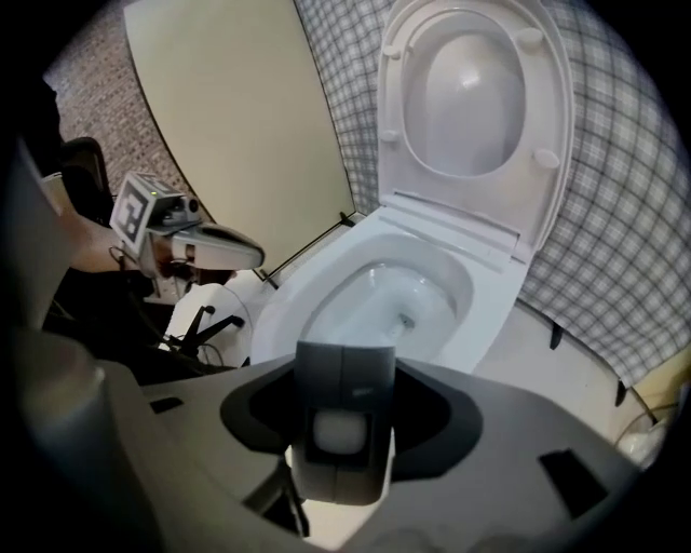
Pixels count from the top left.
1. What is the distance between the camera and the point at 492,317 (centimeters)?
18.4
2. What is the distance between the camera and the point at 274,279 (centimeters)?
105.1
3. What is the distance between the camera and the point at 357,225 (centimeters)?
40.7
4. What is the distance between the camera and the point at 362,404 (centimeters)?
6.4
